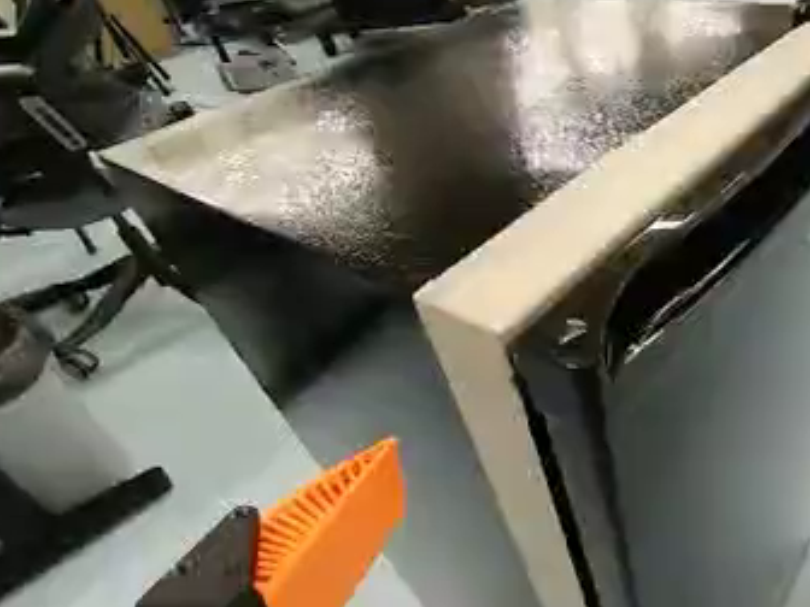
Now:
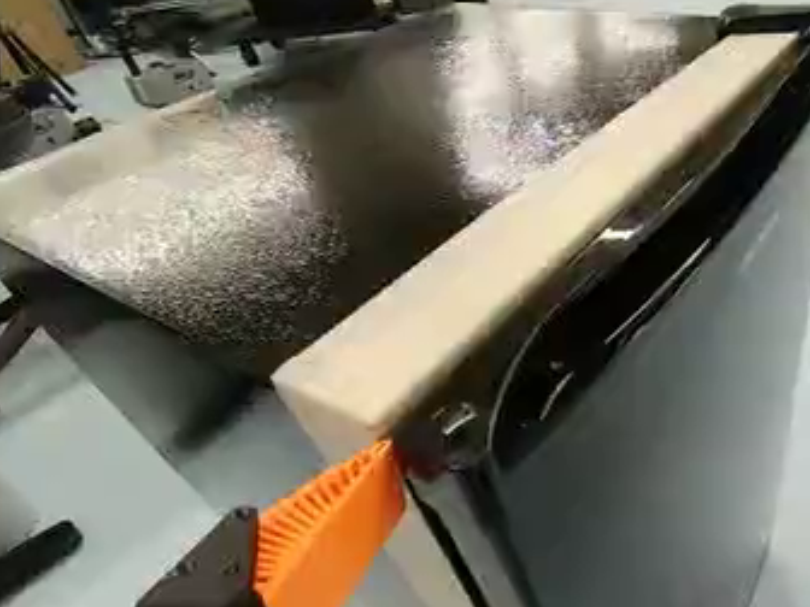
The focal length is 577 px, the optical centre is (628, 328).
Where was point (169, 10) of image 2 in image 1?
[257, 1]
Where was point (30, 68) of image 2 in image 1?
[130, 53]
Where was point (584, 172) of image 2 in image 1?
[670, 138]
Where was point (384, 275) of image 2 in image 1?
[498, 221]
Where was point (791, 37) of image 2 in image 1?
out of view
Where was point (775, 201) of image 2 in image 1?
out of view
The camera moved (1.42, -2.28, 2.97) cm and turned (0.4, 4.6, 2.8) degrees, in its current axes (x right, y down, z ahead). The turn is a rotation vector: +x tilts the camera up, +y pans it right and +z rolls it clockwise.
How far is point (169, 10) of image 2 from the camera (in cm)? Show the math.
In image 1: (257, 1)
Lens distortion: small
Without the rotation = (257, 1) rotated by (-0.4, -4.6, -2.8) degrees = (173, 8)
Shift in x = 173 − 169 = 4 px, too small to triangulate
Depth ≈ 373.9 cm
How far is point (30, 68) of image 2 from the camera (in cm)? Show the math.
In image 1: (130, 53)
Lens distortion: too large to triangulate
Depth ≈ 319.6 cm
